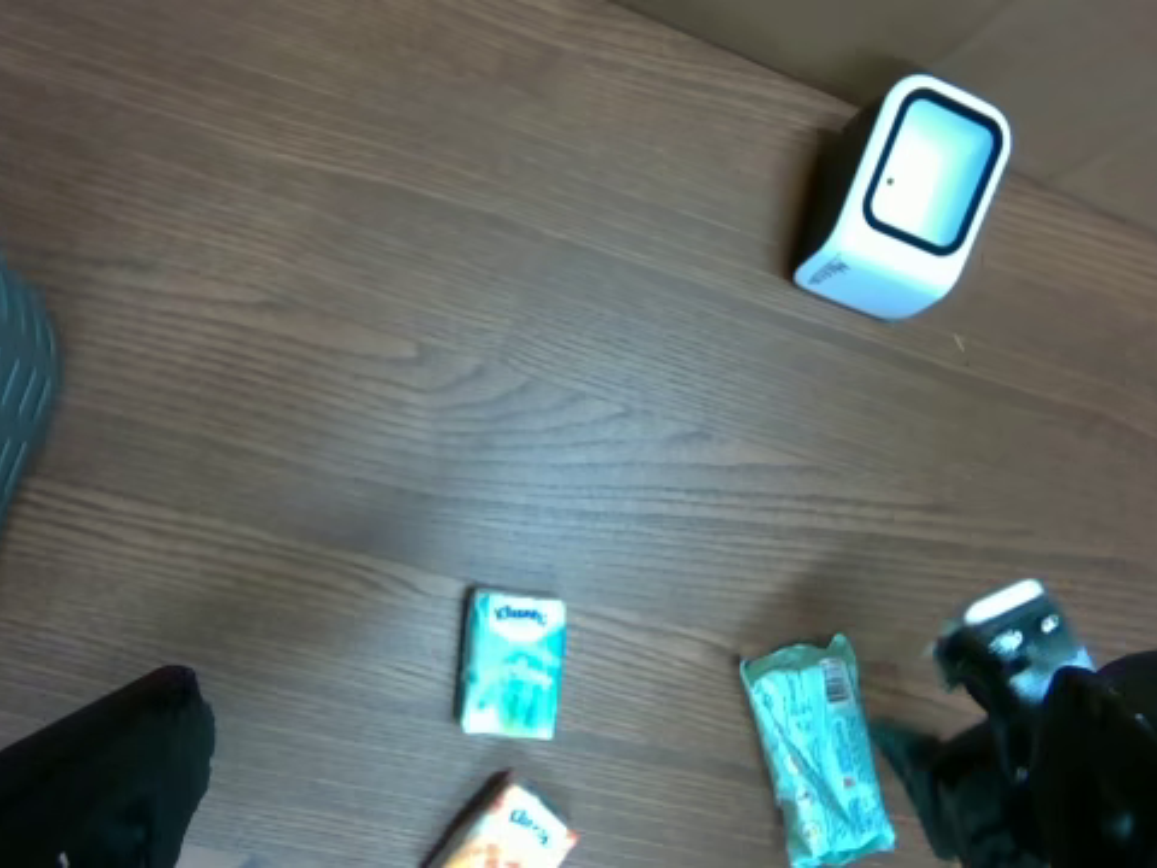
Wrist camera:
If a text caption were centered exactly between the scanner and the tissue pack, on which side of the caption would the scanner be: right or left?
right
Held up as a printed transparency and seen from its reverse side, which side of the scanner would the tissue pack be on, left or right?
right
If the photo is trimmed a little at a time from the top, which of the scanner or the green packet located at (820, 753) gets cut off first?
the scanner
